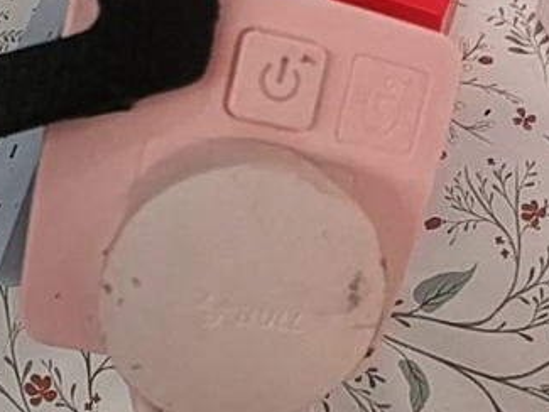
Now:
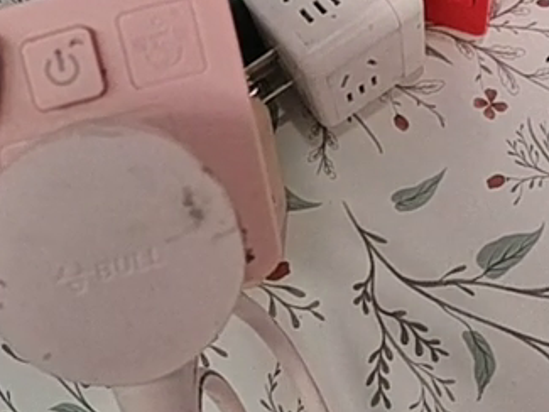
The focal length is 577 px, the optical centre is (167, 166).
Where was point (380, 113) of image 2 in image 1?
hidden
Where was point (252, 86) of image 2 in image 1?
hidden
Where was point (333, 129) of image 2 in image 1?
hidden
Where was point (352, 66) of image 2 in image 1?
hidden
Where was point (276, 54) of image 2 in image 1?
hidden
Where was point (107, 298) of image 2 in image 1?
moved
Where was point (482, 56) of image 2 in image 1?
hidden
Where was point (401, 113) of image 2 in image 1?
hidden
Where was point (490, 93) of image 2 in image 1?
hidden
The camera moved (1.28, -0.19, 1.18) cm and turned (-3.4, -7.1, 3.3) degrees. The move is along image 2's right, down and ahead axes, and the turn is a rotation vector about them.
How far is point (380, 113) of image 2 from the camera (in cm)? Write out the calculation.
Same point in image 1: hidden, so can't triangulate
Depth ~ 24.4 cm
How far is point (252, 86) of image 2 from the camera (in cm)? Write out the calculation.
Same point in image 1: hidden, so can't triangulate
Depth ~ 23.9 cm
